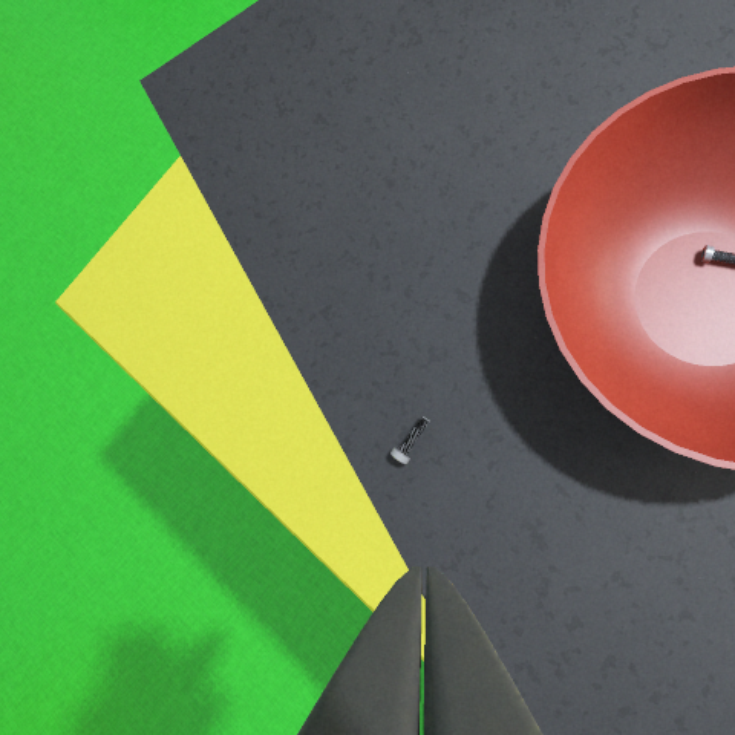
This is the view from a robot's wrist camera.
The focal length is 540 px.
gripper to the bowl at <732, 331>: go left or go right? Relative to my fingers, the bowl at <732, 331> is on my right.
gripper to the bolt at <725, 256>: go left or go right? Relative to my fingers, the bolt at <725, 256> is on my right.
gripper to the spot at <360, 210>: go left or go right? Relative to my fingers, the spot at <360, 210> is on my left.
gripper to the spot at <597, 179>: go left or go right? Relative to my fingers, the spot at <597, 179> is on my right.
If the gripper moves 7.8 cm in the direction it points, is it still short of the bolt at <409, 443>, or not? Yes
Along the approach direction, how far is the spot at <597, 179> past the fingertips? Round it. The axial distance from the jaws to the spot at <597, 179> is 14 cm.
